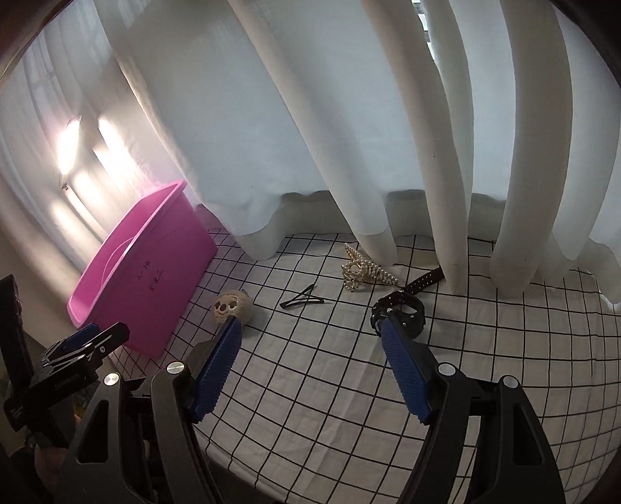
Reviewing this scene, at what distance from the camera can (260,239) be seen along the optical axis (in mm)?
430

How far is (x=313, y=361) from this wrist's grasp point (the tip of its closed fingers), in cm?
19.7

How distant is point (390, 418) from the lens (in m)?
0.223

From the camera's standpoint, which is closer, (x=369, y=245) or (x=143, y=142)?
(x=369, y=245)

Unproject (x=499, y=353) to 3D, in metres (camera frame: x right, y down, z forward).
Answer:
(0.236, 0.112, 0.216)

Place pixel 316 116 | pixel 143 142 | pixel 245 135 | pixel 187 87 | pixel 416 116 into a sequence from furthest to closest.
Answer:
1. pixel 143 142
2. pixel 245 135
3. pixel 187 87
4. pixel 316 116
5. pixel 416 116

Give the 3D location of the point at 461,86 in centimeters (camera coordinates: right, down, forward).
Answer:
(13.4, -15.9, 13.5)

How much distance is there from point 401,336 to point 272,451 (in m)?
0.264

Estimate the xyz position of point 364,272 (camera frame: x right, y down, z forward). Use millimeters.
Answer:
(75, 11, 335)

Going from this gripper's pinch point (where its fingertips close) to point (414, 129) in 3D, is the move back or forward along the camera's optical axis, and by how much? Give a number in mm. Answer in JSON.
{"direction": "forward", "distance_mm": 26}

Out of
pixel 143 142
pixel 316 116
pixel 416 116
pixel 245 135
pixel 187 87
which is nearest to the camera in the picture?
pixel 416 116

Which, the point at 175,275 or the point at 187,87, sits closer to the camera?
the point at 187,87

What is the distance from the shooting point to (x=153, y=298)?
0.367m

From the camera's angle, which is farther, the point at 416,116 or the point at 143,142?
the point at 143,142

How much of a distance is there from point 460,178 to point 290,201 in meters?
0.312

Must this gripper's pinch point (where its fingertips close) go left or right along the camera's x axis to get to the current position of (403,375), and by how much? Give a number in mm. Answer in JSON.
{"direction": "right", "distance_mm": 36}

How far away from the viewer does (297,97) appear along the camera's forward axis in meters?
0.196

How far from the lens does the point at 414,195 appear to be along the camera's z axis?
326 mm

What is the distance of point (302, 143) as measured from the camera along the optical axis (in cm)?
33.3

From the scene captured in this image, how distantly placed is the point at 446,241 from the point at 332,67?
9.61 inches

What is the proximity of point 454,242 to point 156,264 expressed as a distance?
0.461 meters

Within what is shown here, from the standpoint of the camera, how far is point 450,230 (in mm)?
212

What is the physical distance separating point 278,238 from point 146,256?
25.6 cm

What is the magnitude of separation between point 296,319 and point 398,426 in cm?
21.2

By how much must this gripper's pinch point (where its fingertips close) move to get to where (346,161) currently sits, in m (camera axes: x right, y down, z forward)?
(0.037, -0.150, 0.114)

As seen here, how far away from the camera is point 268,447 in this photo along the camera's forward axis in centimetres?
23.8

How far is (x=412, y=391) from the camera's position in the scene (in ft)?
0.239
